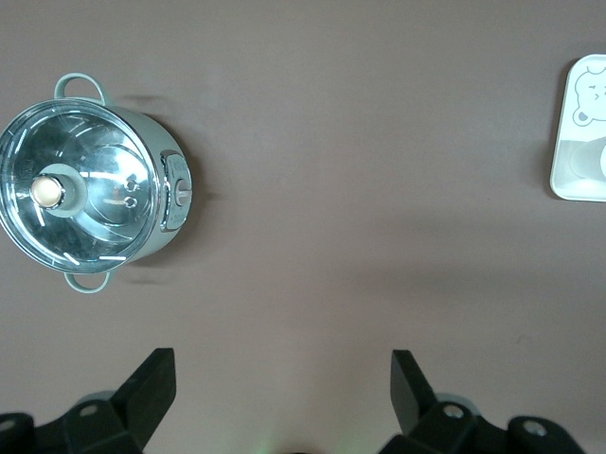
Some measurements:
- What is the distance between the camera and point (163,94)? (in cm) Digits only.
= 60.7
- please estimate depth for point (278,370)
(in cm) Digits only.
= 67.6
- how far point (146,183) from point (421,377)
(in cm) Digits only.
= 53.8
